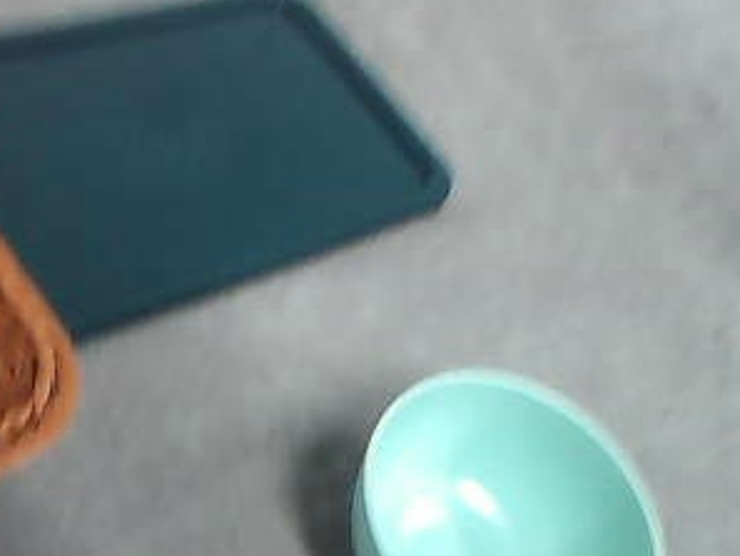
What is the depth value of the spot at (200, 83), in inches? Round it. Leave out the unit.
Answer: 22
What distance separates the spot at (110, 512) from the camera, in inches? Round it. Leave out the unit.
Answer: 16
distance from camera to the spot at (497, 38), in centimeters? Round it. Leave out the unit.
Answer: 69
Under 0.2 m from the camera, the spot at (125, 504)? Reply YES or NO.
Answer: NO
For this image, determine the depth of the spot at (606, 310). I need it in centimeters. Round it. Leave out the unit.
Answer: 58
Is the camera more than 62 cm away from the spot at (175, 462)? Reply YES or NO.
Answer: NO
